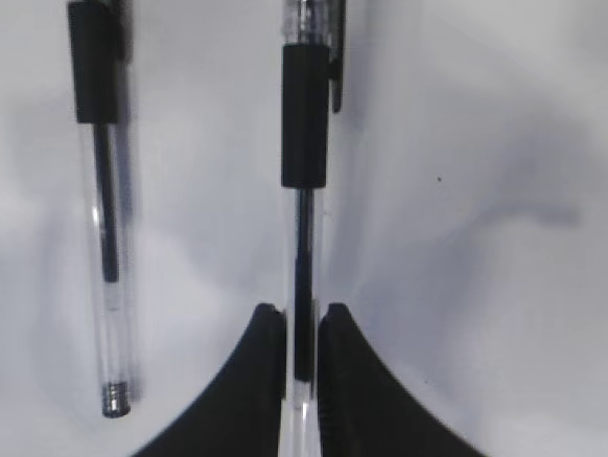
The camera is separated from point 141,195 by 6 inches.
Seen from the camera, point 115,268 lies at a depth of 6 inches.
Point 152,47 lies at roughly 5 inches from the camera.
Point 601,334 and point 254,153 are 4 inches apart.
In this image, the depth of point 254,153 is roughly 5 inches.
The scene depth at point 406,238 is 6 inches.
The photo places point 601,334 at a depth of 6 inches.
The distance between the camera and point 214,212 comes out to 6 inches.
